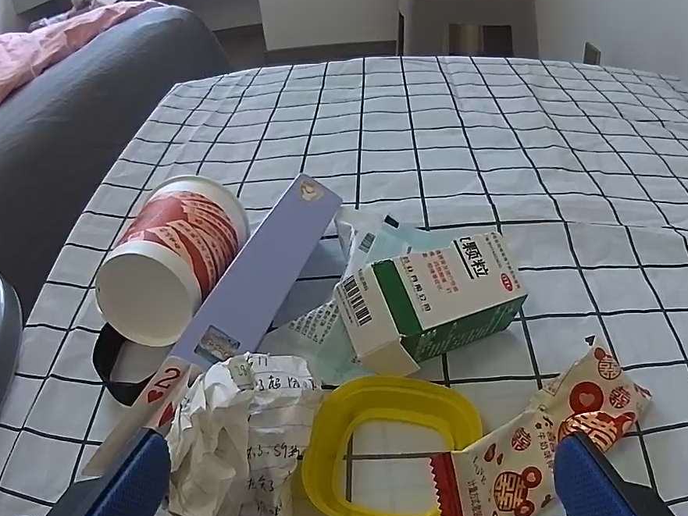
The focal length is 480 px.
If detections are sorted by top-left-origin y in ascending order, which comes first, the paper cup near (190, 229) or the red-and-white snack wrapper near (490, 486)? the paper cup
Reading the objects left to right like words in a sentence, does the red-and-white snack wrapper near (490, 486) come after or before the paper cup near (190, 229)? after
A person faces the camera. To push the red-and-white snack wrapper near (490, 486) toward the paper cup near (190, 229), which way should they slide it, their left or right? right
